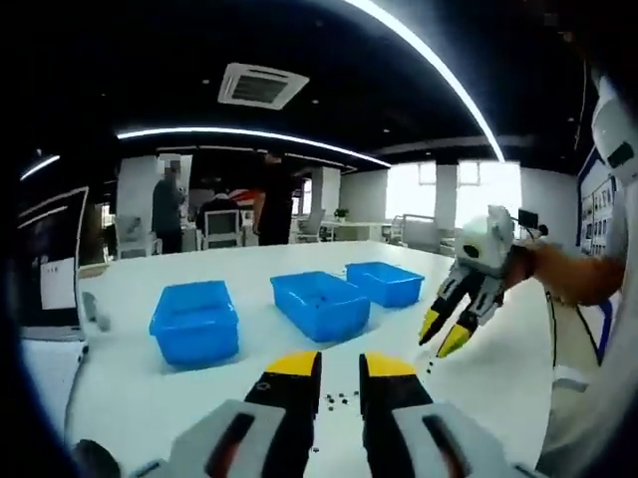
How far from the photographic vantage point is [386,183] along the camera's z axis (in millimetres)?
4883

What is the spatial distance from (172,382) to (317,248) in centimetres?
94.5

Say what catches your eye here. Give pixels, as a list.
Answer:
- white table (499, 378)

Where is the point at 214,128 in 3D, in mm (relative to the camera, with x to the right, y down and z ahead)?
(-2054, -2243, 2692)

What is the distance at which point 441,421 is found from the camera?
0.044 m

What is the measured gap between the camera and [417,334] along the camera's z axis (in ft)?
1.008

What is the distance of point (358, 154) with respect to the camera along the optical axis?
14.662 ft

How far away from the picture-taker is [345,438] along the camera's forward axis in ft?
0.430

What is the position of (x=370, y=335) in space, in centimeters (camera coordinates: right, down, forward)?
(5.7, 11.9, 30.8)

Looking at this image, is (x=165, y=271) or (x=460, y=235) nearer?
(x=460, y=235)

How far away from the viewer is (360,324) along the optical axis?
0.323 m

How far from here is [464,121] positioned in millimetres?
2370

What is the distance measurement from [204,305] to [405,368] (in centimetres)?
37.1

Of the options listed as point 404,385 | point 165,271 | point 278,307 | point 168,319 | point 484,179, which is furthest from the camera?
point 484,179

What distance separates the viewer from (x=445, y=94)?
1.786 meters

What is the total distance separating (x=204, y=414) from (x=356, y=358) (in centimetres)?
19.4

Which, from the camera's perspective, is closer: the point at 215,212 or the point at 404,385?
the point at 404,385

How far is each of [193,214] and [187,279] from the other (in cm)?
468.2
